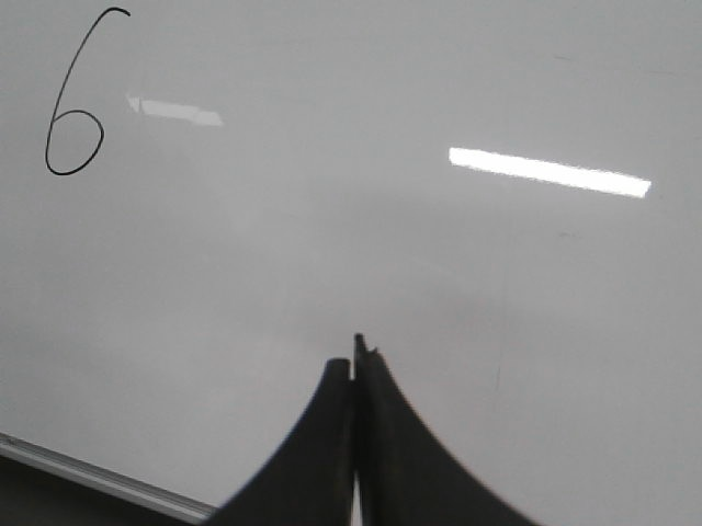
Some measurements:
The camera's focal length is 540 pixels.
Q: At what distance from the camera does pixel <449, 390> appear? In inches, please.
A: 13.8 inches.
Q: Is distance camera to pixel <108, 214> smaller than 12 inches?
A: No.
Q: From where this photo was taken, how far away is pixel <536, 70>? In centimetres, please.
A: 31.5 centimetres.
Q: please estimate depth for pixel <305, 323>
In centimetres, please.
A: 37.2 centimetres.
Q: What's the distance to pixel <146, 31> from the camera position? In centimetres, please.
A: 37.8 centimetres.
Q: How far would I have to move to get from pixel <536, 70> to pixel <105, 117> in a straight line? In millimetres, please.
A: 295 millimetres.
